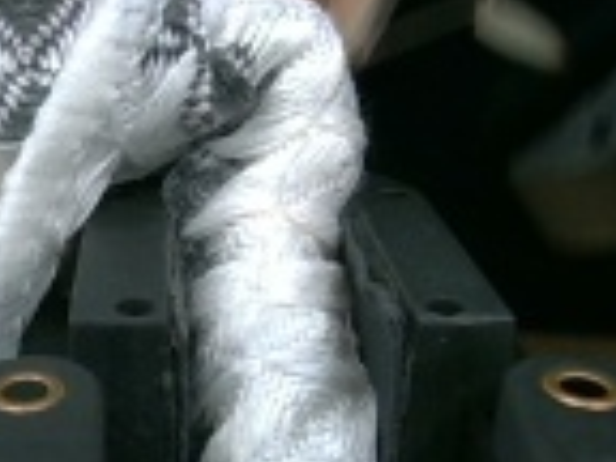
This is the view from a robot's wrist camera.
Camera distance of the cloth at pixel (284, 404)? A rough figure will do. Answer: 3 inches
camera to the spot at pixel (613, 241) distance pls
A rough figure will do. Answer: 5 inches
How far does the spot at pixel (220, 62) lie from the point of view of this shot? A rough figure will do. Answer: 4 inches
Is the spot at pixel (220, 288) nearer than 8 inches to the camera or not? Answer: yes
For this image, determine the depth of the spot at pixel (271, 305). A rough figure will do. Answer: 4 inches
